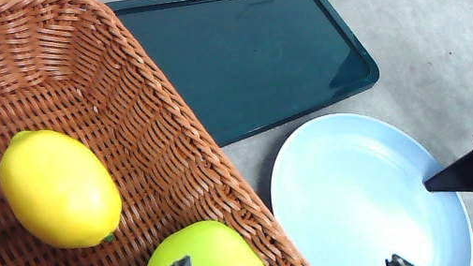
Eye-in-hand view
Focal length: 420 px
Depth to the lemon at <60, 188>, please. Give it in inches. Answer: Roughly 9.2 inches from the viewpoint.
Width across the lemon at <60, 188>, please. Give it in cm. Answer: About 7.5 centimeters, judging by the image.
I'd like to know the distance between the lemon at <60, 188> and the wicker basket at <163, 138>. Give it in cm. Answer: Estimated: 8.2 centimeters.
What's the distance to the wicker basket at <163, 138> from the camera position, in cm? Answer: Its depth is about 29.8 centimeters.
